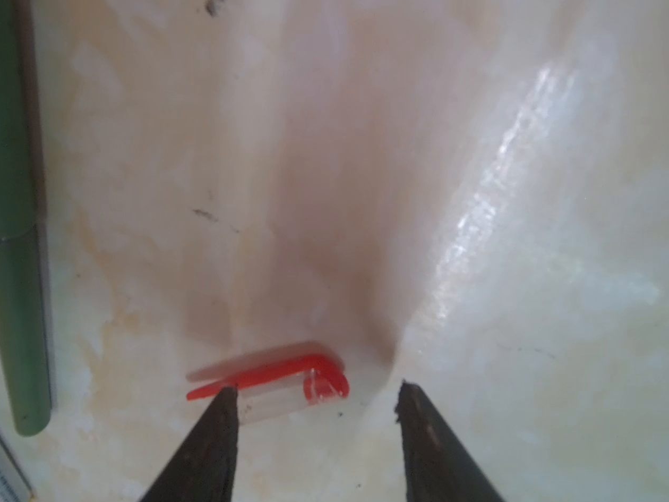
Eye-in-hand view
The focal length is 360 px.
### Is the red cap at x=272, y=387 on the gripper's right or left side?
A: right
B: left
B: left

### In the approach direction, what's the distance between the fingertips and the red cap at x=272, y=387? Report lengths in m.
0.016 metres

